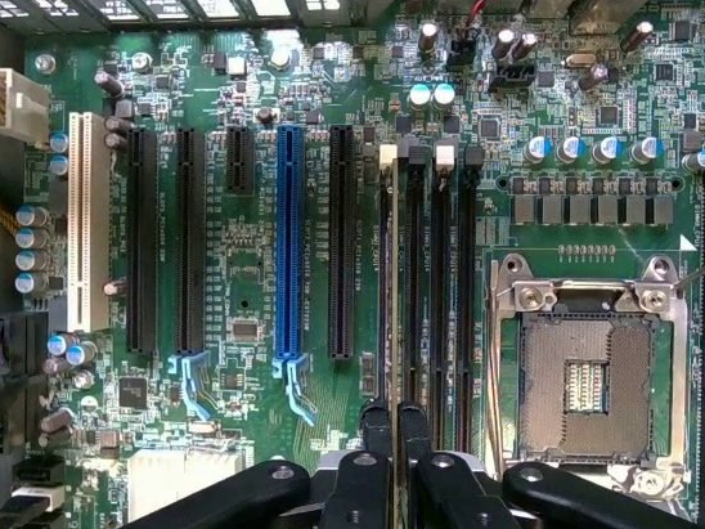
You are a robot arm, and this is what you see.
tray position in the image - Not in view.
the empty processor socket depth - 197 millimeters.
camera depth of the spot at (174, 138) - 208 millimeters.
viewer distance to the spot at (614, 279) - 195 millimeters.
